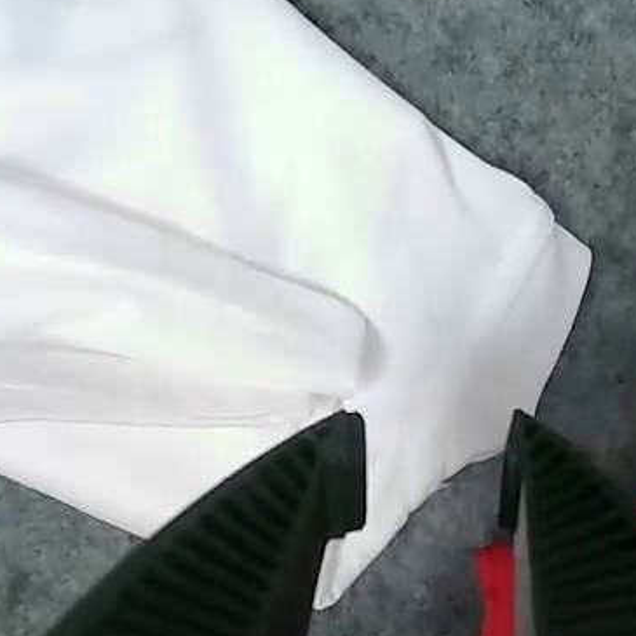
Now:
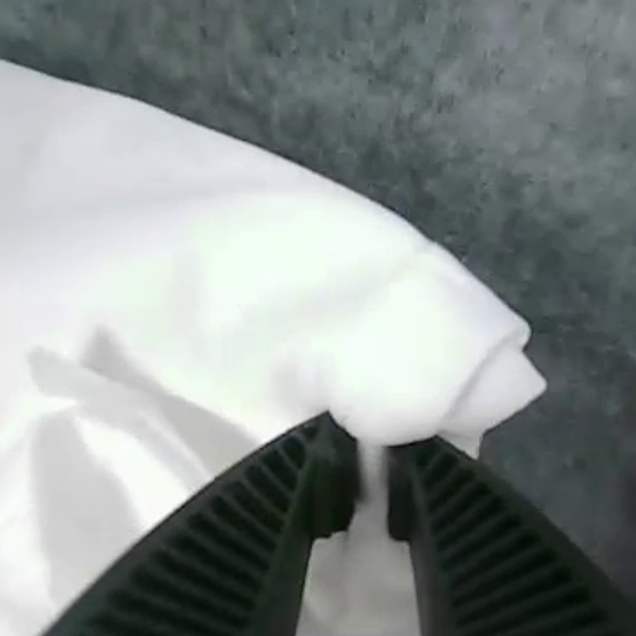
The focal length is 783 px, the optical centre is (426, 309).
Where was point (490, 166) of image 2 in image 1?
[609, 105]
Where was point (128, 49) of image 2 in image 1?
out of view
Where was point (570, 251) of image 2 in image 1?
out of view
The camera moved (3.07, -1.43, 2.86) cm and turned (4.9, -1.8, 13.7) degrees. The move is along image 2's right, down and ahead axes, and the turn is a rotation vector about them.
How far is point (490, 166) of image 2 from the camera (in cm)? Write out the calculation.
Same point in image 1: (609, 105)
Lens distortion: small
With the camera's turn undone = (609, 105) rotated by (-4.9, 1.8, -13.7) degrees = (586, 134)
Disparity in x = 586 - 490 = 96 px
Pixels from centre = 586 - 426 = 160 px
Depth = (focal length · move right - pixels from centre · move ahead) / disparity = (783 · 3.07 - 160 · 2.86) / 96 = (2403.81 - 457.6) / 96 = 1946.21 / 96 = 20.3 cm
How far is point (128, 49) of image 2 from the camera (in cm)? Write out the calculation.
Same point in image 1: out of view, so can't triangulate
Depth ≈ 18.9 cm
